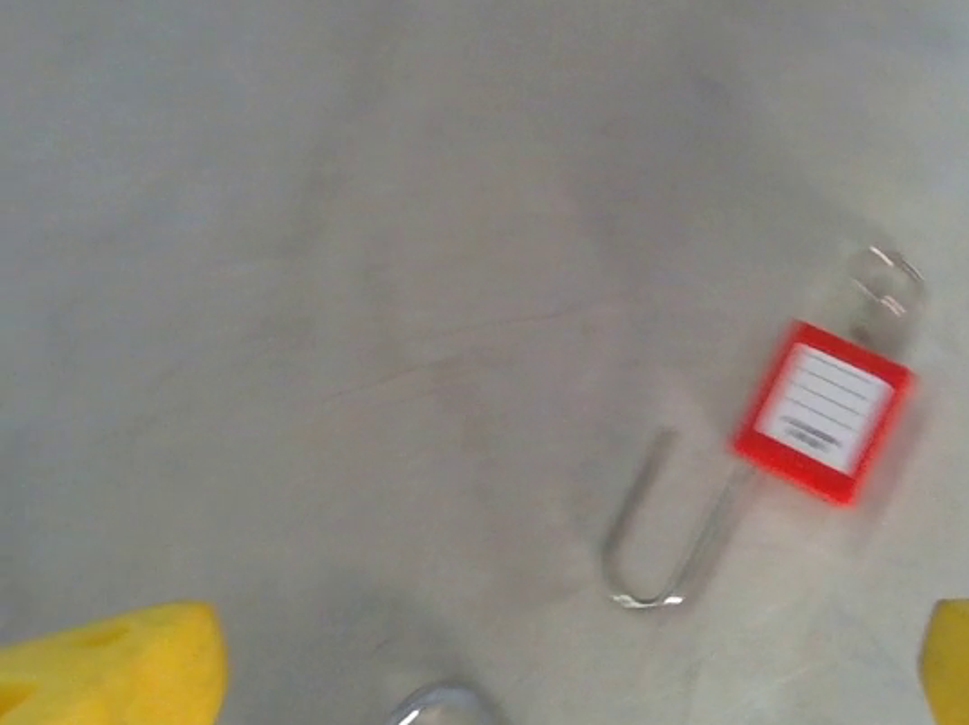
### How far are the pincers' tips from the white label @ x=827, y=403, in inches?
5.7 inches

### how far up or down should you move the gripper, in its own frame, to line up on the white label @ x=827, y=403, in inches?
down by 1.1 inches

